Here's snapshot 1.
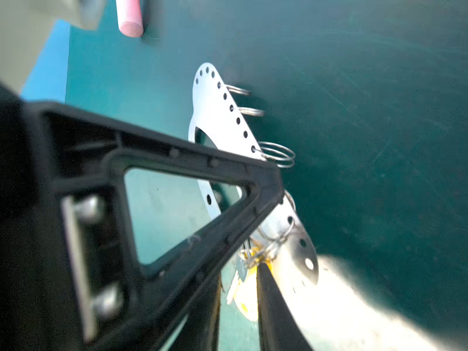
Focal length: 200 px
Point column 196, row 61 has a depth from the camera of 6.8 in.
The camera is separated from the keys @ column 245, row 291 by 5.0 in.
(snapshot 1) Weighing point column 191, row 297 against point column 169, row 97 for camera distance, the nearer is point column 191, row 297.
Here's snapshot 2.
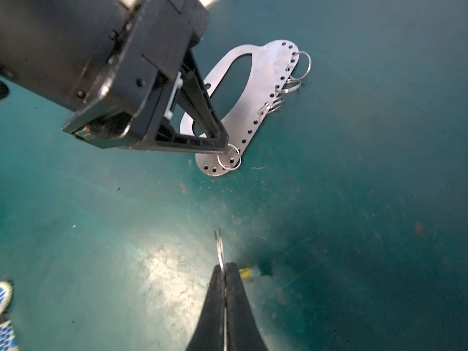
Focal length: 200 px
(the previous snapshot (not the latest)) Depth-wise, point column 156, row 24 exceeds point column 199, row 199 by 1.3 in.
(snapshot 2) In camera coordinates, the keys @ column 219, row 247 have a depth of 6.1 in.
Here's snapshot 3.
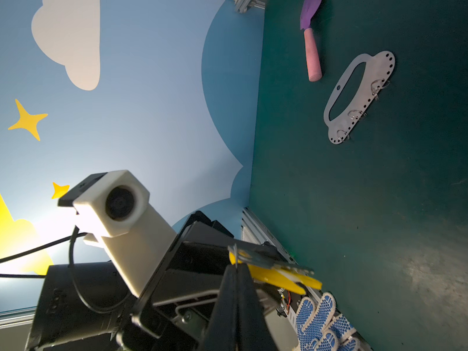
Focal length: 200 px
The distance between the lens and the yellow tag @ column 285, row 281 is 4.2 in.
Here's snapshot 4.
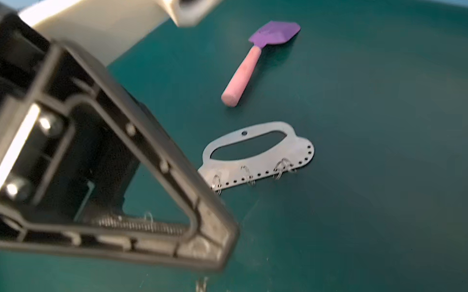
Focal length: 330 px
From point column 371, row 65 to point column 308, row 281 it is 11.8 in.
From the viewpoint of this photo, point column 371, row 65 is 18.7 in away.
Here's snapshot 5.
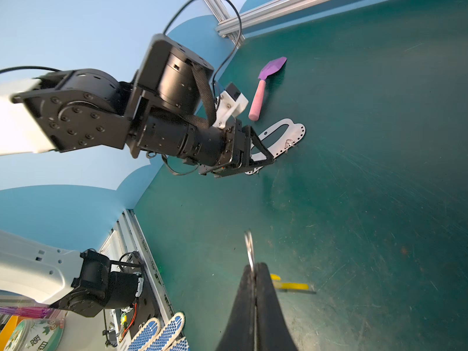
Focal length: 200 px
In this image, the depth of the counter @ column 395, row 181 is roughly 9.3 in.
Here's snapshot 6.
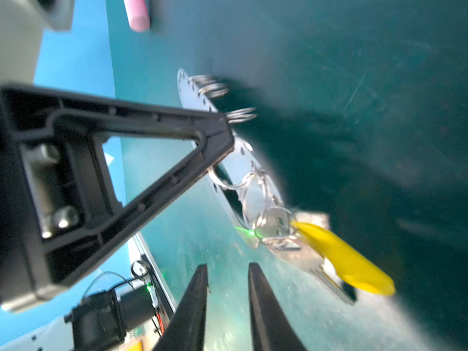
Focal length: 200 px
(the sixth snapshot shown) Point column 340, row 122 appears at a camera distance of 3.5 in.
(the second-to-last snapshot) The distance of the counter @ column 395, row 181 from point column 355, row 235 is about 3.2 in.
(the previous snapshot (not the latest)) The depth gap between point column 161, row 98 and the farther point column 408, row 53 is 2.7 in.
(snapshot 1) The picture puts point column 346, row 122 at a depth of 4.1 in.
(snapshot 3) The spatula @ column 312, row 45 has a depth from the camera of 15.1 in.
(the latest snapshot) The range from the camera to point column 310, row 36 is 3.6 in.
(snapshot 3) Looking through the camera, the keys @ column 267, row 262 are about 4.2 in away.
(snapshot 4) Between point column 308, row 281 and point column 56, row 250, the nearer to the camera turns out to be point column 56, row 250.
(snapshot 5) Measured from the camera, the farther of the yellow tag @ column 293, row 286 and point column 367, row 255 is the yellow tag @ column 293, row 286.
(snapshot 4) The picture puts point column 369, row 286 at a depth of 12.0 in.
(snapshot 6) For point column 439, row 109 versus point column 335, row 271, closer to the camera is point column 439, row 109.
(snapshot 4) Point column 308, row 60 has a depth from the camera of 20.2 in.
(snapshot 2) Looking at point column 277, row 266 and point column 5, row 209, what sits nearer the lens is point column 277, row 266.
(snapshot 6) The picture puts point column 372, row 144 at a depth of 3.2 in.
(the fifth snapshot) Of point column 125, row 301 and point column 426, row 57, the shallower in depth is point column 426, row 57.
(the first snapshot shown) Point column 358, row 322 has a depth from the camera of 4.2 in.
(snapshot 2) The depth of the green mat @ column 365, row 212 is 5.7 in.
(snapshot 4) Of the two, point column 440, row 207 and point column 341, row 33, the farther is point column 341, row 33.
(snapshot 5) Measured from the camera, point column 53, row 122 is 7.7 in away.
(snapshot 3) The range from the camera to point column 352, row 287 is 13.4 in.
